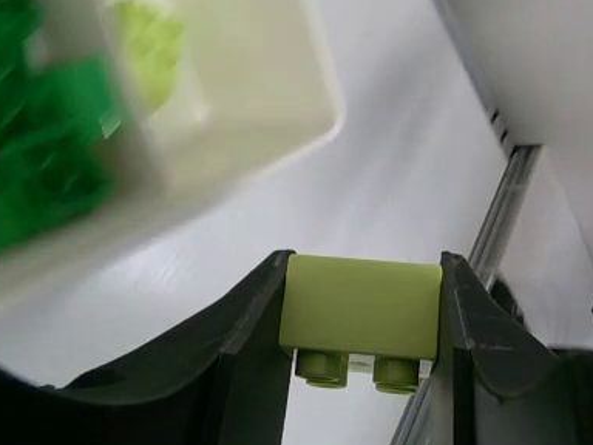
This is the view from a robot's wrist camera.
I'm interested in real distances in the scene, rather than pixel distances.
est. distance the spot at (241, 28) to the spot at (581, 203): 56.8 cm
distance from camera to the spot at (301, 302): 12.3 cm
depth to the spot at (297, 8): 29.2 cm
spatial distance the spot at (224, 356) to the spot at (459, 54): 54.9 cm
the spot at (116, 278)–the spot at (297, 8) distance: 16.2 cm
